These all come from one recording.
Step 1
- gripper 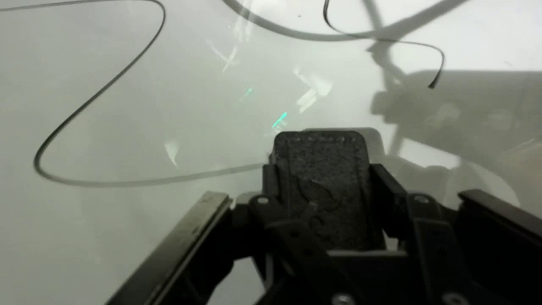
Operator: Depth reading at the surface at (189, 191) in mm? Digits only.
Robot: 174
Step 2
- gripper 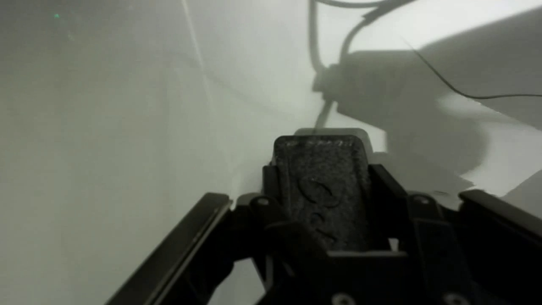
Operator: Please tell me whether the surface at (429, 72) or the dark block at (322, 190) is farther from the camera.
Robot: surface at (429, 72)
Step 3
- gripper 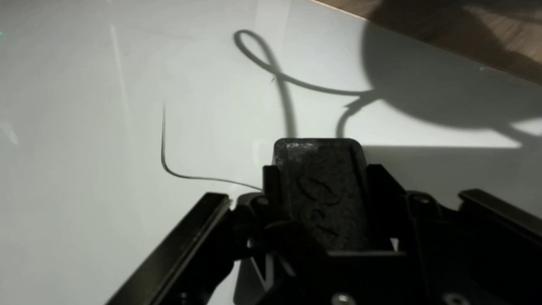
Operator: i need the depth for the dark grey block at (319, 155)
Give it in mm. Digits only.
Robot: 163
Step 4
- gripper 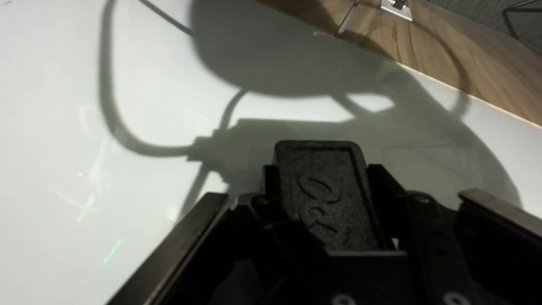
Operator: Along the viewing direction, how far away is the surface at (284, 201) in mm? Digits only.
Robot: 146
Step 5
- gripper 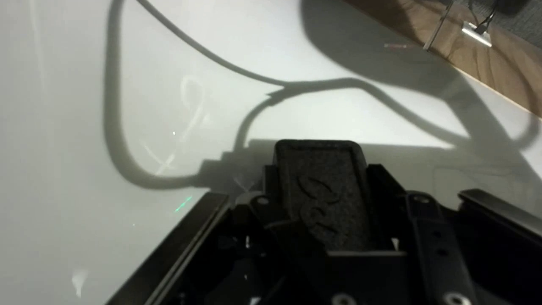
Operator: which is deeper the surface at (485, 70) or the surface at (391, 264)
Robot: surface at (485, 70)
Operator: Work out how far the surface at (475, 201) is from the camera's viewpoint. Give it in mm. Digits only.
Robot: 119
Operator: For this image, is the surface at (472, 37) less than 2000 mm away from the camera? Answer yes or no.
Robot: yes
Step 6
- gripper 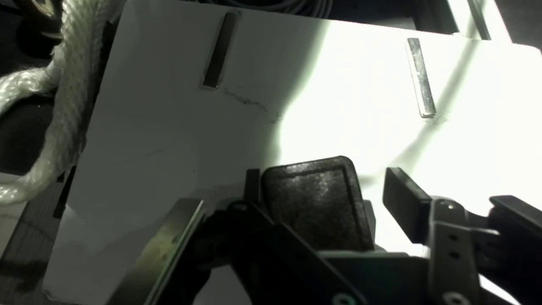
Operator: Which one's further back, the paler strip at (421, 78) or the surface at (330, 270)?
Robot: paler strip at (421, 78)
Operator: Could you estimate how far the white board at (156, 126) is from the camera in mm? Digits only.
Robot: 196
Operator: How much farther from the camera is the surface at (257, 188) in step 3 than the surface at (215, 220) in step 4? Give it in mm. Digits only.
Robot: 104
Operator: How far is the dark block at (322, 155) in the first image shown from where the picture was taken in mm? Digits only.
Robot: 158
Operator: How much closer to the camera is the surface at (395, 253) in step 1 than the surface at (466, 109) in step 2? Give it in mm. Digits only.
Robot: 149
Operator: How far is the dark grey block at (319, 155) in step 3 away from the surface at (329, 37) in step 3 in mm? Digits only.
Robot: 337
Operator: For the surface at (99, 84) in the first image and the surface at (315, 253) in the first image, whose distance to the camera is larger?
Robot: surface at (99, 84) in the first image
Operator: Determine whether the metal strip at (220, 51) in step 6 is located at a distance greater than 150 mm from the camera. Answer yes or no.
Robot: yes
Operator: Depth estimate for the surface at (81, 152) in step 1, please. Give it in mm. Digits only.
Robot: 181
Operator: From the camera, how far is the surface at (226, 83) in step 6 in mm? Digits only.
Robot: 207
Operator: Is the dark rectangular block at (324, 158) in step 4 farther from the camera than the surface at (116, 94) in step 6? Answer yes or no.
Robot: no
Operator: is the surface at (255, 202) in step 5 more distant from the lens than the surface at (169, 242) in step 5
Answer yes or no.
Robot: yes
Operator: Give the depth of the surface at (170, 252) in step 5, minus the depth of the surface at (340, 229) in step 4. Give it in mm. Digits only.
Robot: -47
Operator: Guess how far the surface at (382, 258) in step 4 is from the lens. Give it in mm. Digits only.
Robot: 95
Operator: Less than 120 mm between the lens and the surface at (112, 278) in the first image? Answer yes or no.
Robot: no
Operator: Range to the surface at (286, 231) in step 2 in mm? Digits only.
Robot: 97
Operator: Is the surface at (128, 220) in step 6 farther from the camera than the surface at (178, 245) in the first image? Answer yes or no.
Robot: yes
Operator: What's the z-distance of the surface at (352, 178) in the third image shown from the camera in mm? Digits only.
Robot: 155
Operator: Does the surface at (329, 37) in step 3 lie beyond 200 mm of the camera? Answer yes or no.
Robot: yes
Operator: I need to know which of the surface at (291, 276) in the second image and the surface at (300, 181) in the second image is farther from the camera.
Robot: surface at (300, 181) in the second image
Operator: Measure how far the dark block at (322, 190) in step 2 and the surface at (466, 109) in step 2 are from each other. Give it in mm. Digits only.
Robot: 172
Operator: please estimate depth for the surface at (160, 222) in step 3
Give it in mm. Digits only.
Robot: 185
